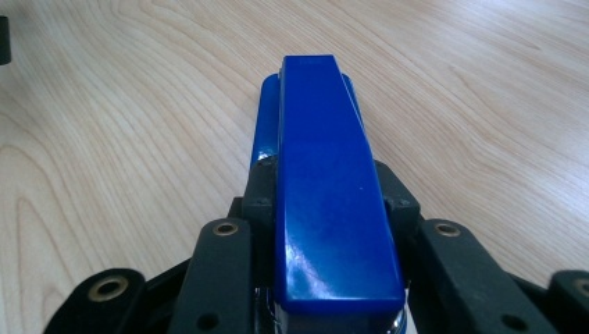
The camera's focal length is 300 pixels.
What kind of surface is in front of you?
It's a light surface with a wood-grain pattern.

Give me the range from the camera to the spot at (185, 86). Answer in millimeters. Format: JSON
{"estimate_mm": 175}

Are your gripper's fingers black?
Yes, they're black.

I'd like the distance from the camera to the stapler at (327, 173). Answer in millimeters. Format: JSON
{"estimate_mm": 80}

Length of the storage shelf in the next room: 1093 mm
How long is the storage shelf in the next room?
The storage shelf in the next room is 1093 mm long.

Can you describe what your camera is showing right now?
A shiny blue stapler is between the black fingers of my gripper, above a light wood-grain surface.

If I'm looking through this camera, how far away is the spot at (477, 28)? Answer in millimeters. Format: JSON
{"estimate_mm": 203}

